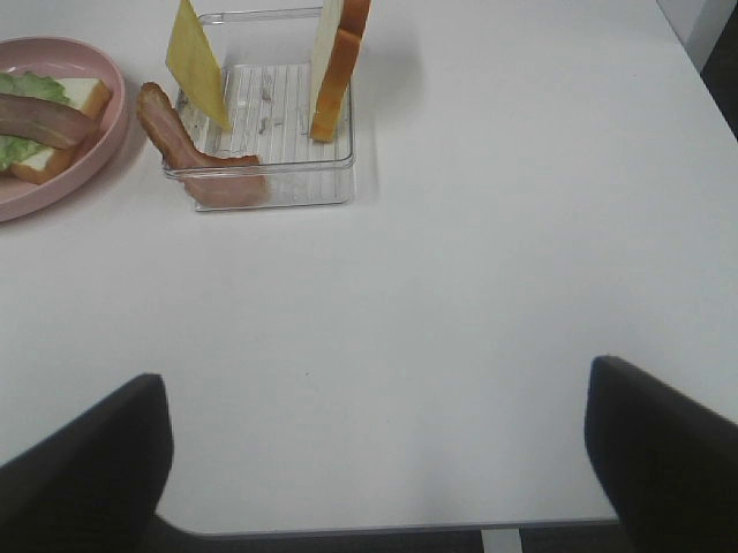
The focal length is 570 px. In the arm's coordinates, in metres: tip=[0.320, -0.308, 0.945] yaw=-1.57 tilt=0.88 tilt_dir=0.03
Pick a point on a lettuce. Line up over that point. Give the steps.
Lettuce: pixel (16, 149)
Spot straight below the gripper: (376, 513)
Gap right in the picture ≈ -0.270 m
Gap up in the picture ≈ 0.257 m
Picture right, in the arm's axes = (cos(yaw), sin(yaw)) = (cos(-1.57), sin(-1.57)) = (0.001, -1.000)
Picture up, in the arm's axes = (-sin(yaw), cos(yaw)) = (1.000, 0.001)
Move = gap right · picture right + gap up · picture up = -0.270 · (0.001, -1.000) + 0.257 · (1.000, 0.001) = (0.257, 0.270) m
Target = tip + move = (0.320, -0.308) + (0.257, 0.270) = (0.577, -0.038) m
Distance to move = √(0.257² + 0.270²) = 0.373 m
Lined up before the move (within 0.02 m)? 0.373 ≥ 0.02, so no
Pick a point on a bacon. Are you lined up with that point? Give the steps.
Bacon: pixel (52, 123)
Spot straight below the gripper: (376, 513)
Gap right in the picture ≈ -0.250 m
Gap up in the picture ≈ 0.283 m
Picture right, in the arm's axes = (cos(yaw), sin(yaw)) = (cos(-1.57), sin(-1.57)) = (0.001, -1.000)
Picture up, in the arm's axes = (-sin(yaw), cos(yaw)) = (1.000, 0.001)
Move = gap right · picture right + gap up · picture up = -0.250 · (0.001, -1.000) + 0.283 · (1.000, 0.001) = (0.283, 0.250) m
Target = tip + move = (0.320, -0.308) + (0.283, 0.250) = (0.603, -0.058) m
Distance to move = √(0.283² + 0.250²) = 0.378 m
Lined up (within 0.02 m)? 0.378 ≥ 0.02, so no
